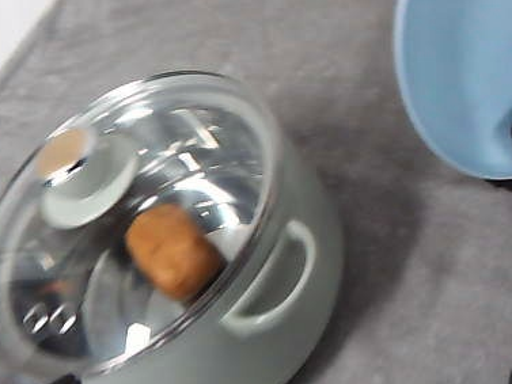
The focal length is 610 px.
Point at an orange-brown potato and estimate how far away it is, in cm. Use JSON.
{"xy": [167, 246], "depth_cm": 43.1}
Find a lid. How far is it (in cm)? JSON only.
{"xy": [61, 300], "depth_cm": 46.2}
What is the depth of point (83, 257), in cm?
48.0
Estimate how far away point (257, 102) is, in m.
0.413
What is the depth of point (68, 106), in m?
0.779
